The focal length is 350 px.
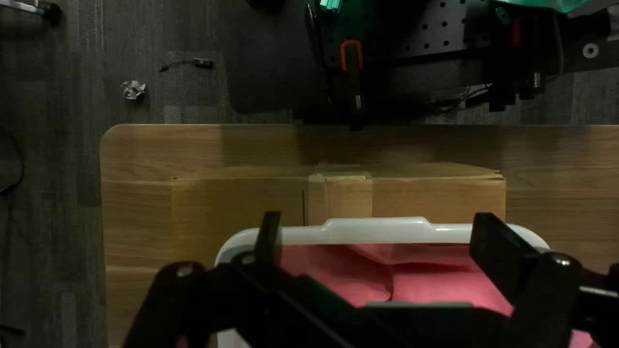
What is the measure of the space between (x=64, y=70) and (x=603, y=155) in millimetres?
1786

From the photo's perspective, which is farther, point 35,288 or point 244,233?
point 35,288

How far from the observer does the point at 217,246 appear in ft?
1.288

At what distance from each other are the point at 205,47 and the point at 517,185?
1218 mm

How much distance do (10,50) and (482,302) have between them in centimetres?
195.0

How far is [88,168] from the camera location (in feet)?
4.908

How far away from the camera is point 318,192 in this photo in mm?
376

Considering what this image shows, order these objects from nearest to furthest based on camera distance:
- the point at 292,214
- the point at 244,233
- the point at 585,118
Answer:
1. the point at 244,233
2. the point at 292,214
3. the point at 585,118

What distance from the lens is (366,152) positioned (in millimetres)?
624

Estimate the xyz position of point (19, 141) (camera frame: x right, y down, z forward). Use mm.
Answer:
(-1248, -148, 1521)

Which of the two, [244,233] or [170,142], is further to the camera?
[170,142]

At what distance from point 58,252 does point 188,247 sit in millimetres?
1531

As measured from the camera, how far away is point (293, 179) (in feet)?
1.241

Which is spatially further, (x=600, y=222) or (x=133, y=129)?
(x=133, y=129)

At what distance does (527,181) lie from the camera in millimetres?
586

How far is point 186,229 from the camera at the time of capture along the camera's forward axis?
396 millimetres

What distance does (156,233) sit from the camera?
681 millimetres

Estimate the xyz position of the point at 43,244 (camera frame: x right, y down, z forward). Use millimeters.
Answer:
(-1175, 302, 1558)

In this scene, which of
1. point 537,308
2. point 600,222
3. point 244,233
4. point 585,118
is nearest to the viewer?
point 537,308

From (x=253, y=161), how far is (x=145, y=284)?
12.82 inches

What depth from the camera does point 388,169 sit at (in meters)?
0.478

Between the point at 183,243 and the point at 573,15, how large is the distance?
528 millimetres

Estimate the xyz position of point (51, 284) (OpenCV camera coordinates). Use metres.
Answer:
(-1.154, 0.484, 1.576)
